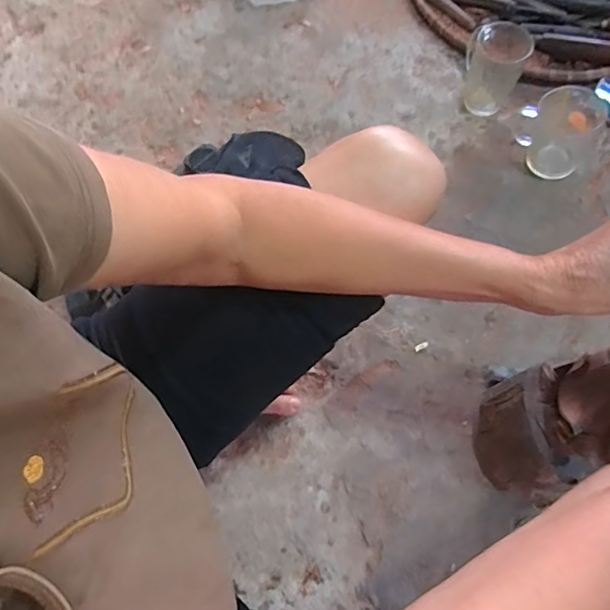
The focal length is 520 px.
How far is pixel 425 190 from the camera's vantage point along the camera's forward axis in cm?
40.6

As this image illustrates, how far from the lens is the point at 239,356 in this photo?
0.436 metres

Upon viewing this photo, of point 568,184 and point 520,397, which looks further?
point 568,184

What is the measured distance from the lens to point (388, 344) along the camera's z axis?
69.7 cm

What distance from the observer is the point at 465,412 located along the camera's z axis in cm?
65.9

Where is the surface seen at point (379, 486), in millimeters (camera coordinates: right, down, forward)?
(91, 222, 634)

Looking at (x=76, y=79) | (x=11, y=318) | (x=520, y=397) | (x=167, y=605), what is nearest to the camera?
(x=11, y=318)

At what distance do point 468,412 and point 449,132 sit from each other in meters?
0.422

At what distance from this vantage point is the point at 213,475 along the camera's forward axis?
2.123 ft

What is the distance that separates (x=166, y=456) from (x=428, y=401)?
0.432 meters

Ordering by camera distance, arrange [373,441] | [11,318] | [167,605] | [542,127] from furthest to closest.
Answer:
1. [542,127]
2. [373,441]
3. [167,605]
4. [11,318]

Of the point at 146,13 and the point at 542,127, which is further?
the point at 146,13

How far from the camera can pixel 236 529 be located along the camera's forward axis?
0.621m

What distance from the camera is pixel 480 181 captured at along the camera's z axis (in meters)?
0.753

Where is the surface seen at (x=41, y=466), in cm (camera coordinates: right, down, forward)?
(-11.3, 6.9, 22.2)

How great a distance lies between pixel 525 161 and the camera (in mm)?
761

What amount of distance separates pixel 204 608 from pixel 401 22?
89.2 cm

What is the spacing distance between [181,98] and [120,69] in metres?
0.117

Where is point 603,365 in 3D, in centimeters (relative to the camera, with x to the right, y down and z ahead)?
(25.9, 5.3, 45.0)

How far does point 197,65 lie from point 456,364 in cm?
62.6

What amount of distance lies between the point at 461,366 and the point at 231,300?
37.6cm

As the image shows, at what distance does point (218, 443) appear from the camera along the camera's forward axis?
47.8cm

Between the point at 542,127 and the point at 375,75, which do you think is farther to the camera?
the point at 375,75
